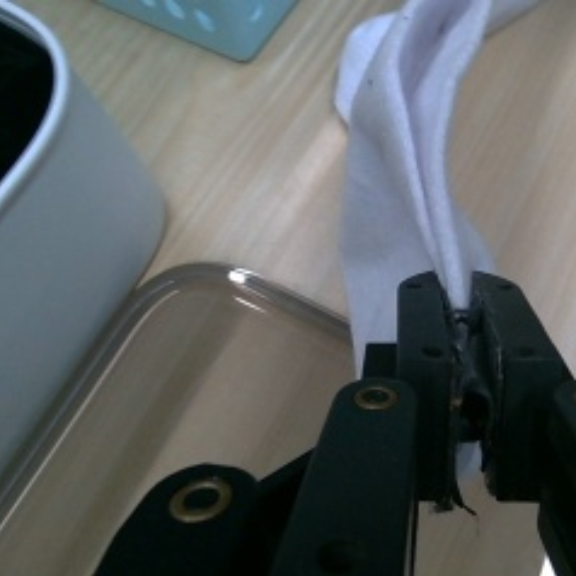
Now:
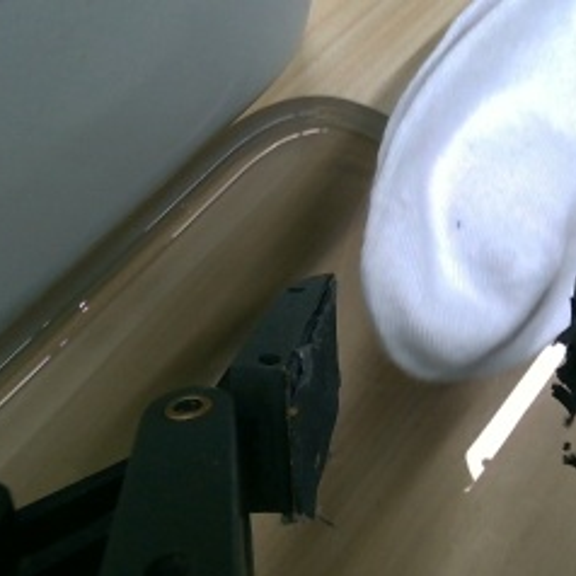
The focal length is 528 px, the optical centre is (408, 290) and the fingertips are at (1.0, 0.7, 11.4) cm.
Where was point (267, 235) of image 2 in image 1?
[160, 376]
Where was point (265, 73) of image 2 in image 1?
[137, 261]
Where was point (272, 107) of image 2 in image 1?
[155, 278]
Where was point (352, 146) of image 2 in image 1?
[212, 293]
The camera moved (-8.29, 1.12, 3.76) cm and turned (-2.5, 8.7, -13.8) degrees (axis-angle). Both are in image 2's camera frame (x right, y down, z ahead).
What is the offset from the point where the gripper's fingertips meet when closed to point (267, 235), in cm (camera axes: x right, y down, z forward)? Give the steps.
In image 1: (160, 376)
Lens distortion: small
With the camera's turn undone = (160, 376) rotated by (2.5, -8.7, 13.8) degrees = (43, 282)
Shift in x = 43 - 267 = -224 px
Pixels from centre = 43 - 408 = -365 px
Depth = (focal length · move right - pixels from centre · move ahead) / shift = (528 · (-8.29) - (-365) · 3.76) / (-224) = (-4377.12 - (-1372.4)) / (-224) = -3004.72 / (-224) = 13.4 cm
Right of the camera = (x - centre x) · depth / focal length = (267 - 408) · 13.4 / 528 = -3.6 cm
Down from the camera = (y - centre y) · depth / focal length = (235 - 290) · 13.4 / 528 = -1.4 cm
Offset = (right, down, depth) - fingertips = (-3.6, -1.4, 13.4) - (1.0, 0.7, 11.4) = (-4.6, -2.1, 2.0) cm
Would the fingertips close on that exact spot? no
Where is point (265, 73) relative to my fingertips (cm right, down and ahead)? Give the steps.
In image 1: (137, 261)
Lens distortion: small
With the camera's turn undone = (137, 261) rotated by (2.5, -8.7, 13.8) degrees = (45, 153)
Shift in x = 45 - 265 = -220 px
Pixels from centre = 45 - 408 = -363 px
Depth = (focal length · move right - pixels from centre · move ahead) / shift = (528 · (-8.29) - (-363) · 3.76) / (-220) = (-4377.12 - (-1364.88)) / (-220) = -3012.24 / (-220) = 13.7 cm
Right of the camera = (x - centre x) · depth / focal length = (265 - 408) · 13.7 / 528 = -3.7 cm
Down from the camera = (y - centre y) · depth / focal length = (73 - 290) · 13.7 / 528 = -5.6 cm
Offset = (right, down, depth) - fingertips = (-3.7, -5.6, 13.7) - (1.0, 0.7, 11.4) = (-4.7, -6.3, 2.3) cm
Would the fingertips close on that exact spot? no
